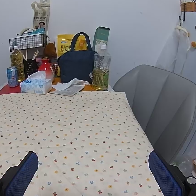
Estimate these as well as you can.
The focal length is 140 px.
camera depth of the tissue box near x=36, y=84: 59.3 cm.
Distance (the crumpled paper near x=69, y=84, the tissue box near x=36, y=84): 18.1 cm.
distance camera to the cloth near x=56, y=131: 38.9 cm.
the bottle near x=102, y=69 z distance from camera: 68.0 cm.
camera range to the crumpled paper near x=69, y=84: 71.2 cm.
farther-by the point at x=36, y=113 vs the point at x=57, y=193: 25.1 cm.
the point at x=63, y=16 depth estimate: 89.7 cm.
